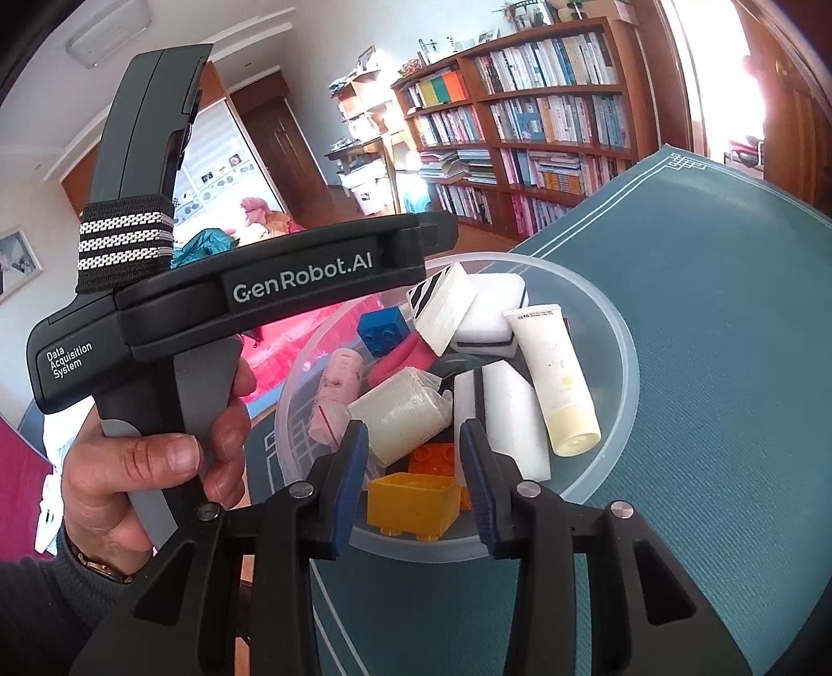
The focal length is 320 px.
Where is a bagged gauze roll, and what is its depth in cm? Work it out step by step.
Location: (405, 412)
Opposite edges: (384, 382), (423, 442)
Size in pixels = sqrt((423 - 384)**2 + (442 - 382)**2) = 72 px
Physical size ~ 3.4 cm
Depth = focal length * physical size / size in pixels = 320 * 3.4 / 72 = 15.1 cm
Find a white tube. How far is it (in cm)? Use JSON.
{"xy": [564, 398], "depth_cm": 12.6}
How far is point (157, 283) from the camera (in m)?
0.05
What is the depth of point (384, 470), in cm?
14.5
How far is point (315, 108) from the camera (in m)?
3.29
